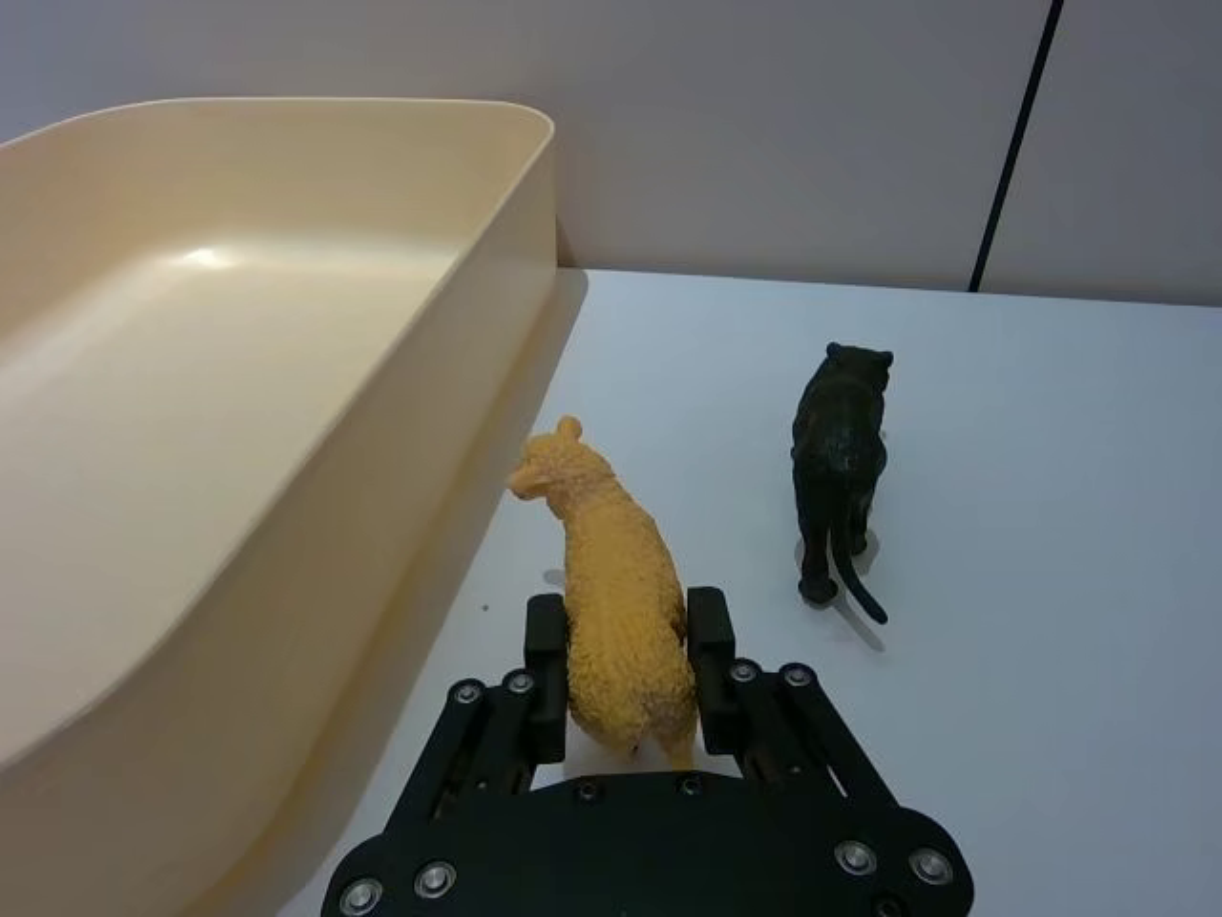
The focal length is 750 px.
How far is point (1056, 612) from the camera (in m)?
0.225
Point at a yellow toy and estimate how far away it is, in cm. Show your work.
Location: (611, 562)
Edge pixels: (565, 609), (678, 578)
Size in pixels = sqrt((678 - 565)^2 + (609 - 578)^2) = 117 px
Actual size: about 2.6 cm
Distance = focal length * actual size / size in pixels = 750 * 2.6 / 117 = 16.7 cm
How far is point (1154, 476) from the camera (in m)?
0.266
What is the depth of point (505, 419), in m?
0.295
